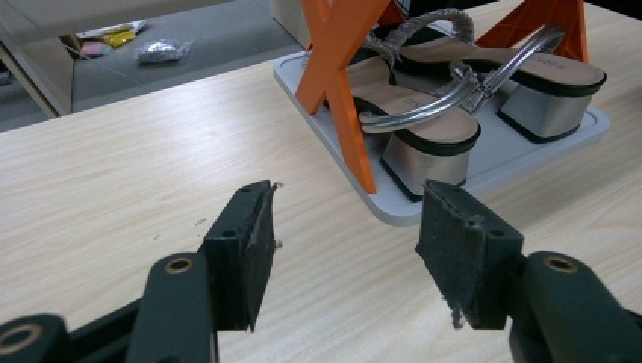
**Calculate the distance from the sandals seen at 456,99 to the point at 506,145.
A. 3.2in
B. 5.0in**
B.

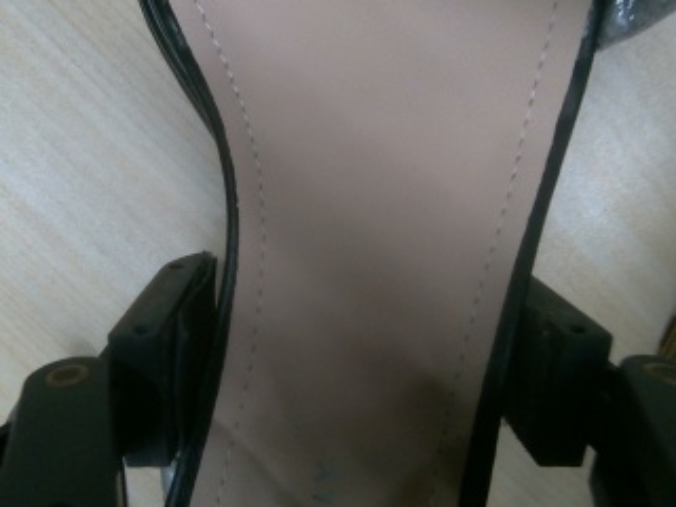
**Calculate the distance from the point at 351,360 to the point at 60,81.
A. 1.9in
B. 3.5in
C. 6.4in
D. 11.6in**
B.

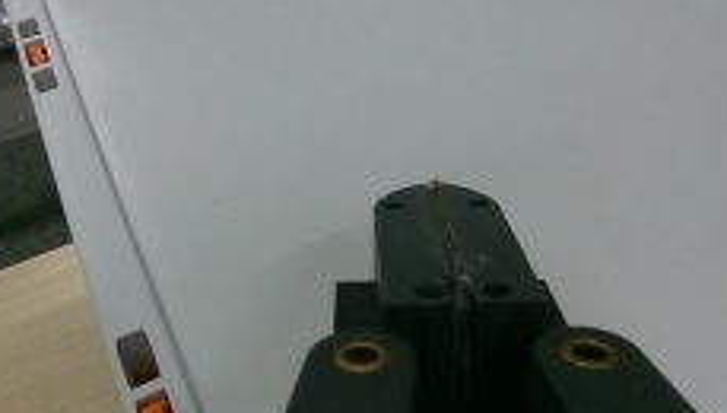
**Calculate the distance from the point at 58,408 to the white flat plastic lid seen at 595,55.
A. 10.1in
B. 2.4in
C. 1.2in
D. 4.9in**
A.

